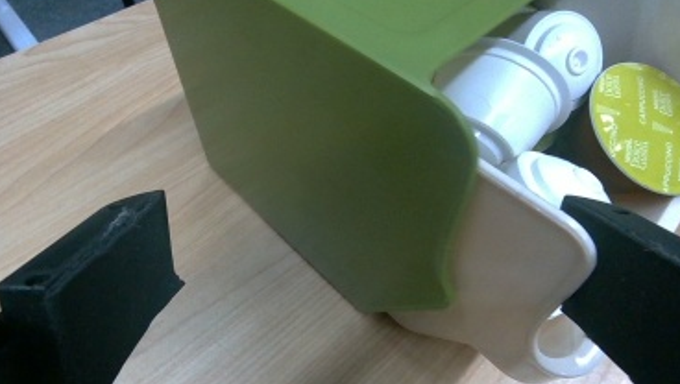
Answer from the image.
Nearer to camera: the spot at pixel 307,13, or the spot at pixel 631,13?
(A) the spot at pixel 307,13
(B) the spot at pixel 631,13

(A)

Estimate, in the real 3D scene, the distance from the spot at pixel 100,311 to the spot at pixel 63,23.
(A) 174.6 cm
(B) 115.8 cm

(A)

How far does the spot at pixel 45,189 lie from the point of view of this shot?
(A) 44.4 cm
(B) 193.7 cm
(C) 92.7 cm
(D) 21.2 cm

(D)

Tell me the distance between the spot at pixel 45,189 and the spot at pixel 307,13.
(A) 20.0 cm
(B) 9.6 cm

(A)

